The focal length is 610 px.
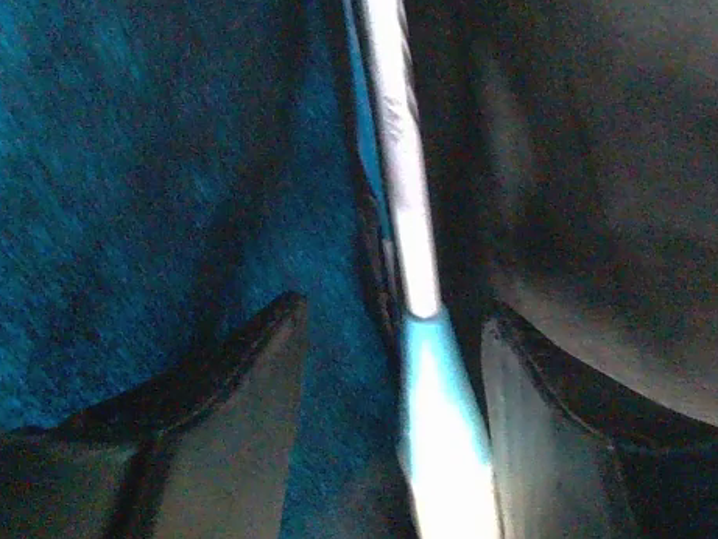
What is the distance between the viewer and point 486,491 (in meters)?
0.146

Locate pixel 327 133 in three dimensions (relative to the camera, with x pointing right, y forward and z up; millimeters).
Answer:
(-8, 150, 34)

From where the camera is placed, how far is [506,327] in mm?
120

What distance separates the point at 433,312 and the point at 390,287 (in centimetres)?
1.3

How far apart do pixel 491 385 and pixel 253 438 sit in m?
0.054

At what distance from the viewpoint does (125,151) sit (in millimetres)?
130

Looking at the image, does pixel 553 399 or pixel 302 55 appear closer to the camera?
pixel 553 399

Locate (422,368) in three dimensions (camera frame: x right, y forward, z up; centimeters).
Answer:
(1.5, 14.2, -2.3)

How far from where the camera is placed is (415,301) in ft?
0.457

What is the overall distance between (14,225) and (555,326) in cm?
12.3

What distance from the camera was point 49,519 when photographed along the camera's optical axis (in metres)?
0.050

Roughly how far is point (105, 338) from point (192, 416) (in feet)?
0.199

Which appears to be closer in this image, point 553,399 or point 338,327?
point 553,399

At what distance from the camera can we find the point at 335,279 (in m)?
0.154

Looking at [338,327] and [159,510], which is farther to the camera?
[338,327]

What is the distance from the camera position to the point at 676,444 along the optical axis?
6.4cm

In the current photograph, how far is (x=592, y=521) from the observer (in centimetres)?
6.3

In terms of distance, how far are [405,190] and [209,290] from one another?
5.0 cm

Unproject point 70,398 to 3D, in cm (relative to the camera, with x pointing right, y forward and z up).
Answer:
(-5.7, 12.6, -2.5)

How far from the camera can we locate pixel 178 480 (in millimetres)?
68

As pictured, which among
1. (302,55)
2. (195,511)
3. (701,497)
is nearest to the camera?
(701,497)

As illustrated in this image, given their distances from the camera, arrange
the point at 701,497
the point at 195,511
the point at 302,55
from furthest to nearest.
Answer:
1. the point at 302,55
2. the point at 195,511
3. the point at 701,497

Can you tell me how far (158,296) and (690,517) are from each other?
11.3 centimetres
